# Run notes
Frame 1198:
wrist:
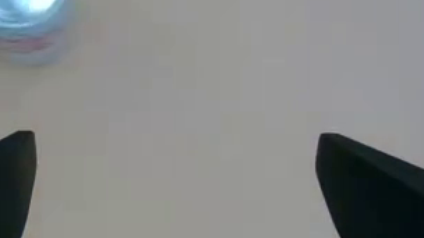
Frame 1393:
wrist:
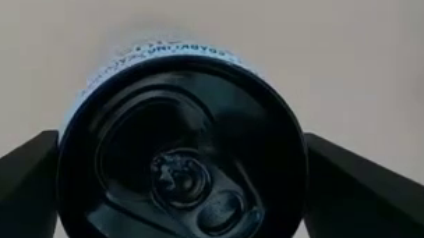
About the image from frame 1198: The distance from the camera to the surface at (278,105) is 15.5 inches.
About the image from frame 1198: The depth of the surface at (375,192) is 3.6 inches.
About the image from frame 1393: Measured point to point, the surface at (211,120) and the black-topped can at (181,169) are 0.5 inches apart.
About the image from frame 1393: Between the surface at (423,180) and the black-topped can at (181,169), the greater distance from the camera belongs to the surface at (423,180).
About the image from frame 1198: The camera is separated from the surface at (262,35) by 15.6 inches.
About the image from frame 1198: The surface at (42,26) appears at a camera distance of 8.9 inches.
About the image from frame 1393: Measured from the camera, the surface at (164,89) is 3.6 inches away.
